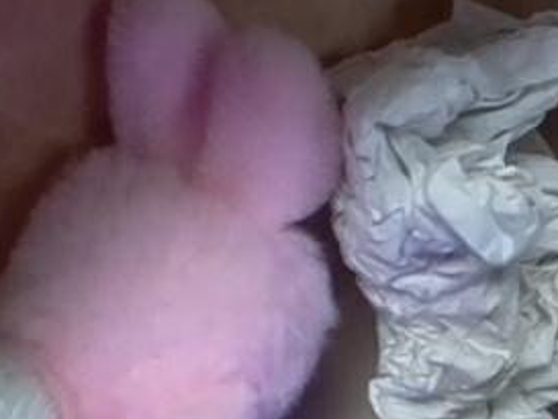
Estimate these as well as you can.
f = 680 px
Find the depth of the spot at (501, 346). Report lengths in inches. Roughly is fine. Say it as you would aloud. three inches
Can you tell how far the spot at (111, 391) is from the camera? Report lengths in inches. Roughly is fine. Say it as you would aloud. three inches
Is it more than 1 inch from the camera to the spot at (111, 268)? yep
